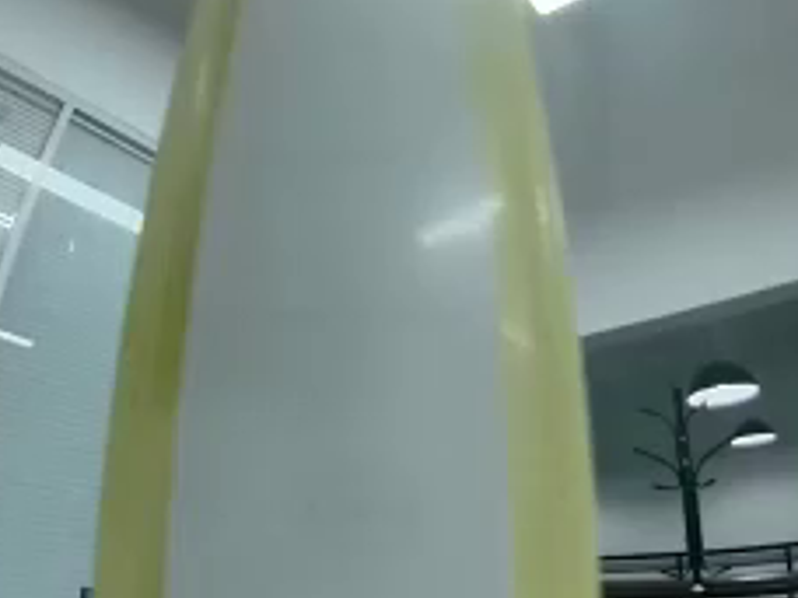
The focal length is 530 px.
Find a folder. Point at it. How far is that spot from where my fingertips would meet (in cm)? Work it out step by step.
Where the fingertips would meet: pixel (325, 577), depth ≈ 10.7 cm
Folder: pixel (341, 386), depth ≈ 6.6 cm
Ahead = object depth - fingertip depth = 6.6 - 10.7 = -4.1 cm
Right of the fingertips ≈ 0.5 cm
Down from the fingertips ≈ -4.6 cm
Distance = sqrt(ahead^2 + right^2 + down^2) = sqrt((-4.1)^2 + 0.5^2 + (-4.6)^2) = 6.2 cm
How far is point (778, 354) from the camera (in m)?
2.97
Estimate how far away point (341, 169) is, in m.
0.07
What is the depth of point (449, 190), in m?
0.07
